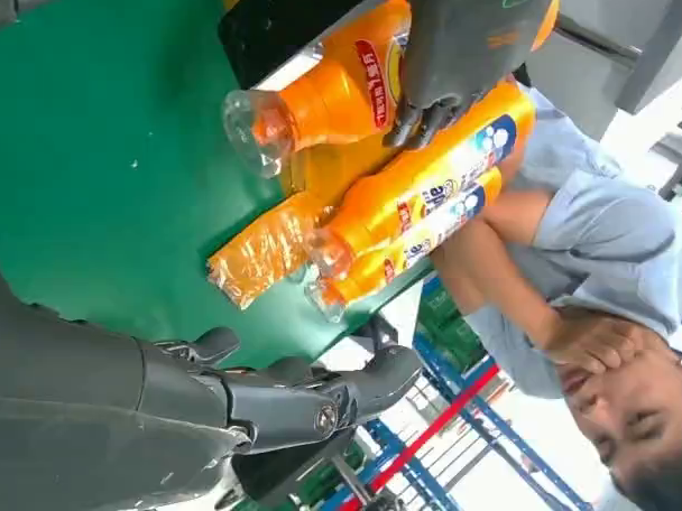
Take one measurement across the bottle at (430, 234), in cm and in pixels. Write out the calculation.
Real size ≈ 27.3 cm
Endpoints: (317, 306), (500, 190)
Apparent size = √((500 - 317)² + (306 - 190)²) = 217 px
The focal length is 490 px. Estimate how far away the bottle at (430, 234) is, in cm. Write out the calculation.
Distance = focal length × real size / apparent size = 490 × 27.3 / 217 = 61.6 cm
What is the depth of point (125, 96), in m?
0.304
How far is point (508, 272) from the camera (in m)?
0.665
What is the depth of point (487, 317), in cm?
77.0
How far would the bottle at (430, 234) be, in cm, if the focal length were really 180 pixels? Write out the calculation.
Distance = focal length × real size / apparent size = 180 × 27.3 / 217 = 22.6 cm
